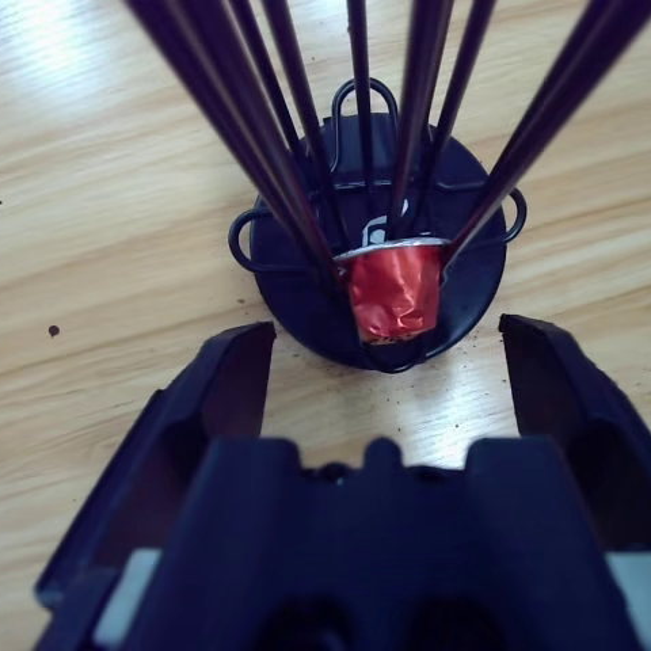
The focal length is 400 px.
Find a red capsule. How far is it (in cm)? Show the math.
Position in the image: (395, 293)
Opposite edges: (350, 301), (440, 281)
Size in the image = sqrt((440 - 350)**2 + (301 - 281)**2) = 92 px
True size ~ 3.1 cm
Depth = focal length * true size / size in the image = 400 * 3.1 / 92 = 13.5 cm
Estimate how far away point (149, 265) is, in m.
0.178
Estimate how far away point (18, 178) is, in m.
0.177
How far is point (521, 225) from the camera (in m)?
0.158
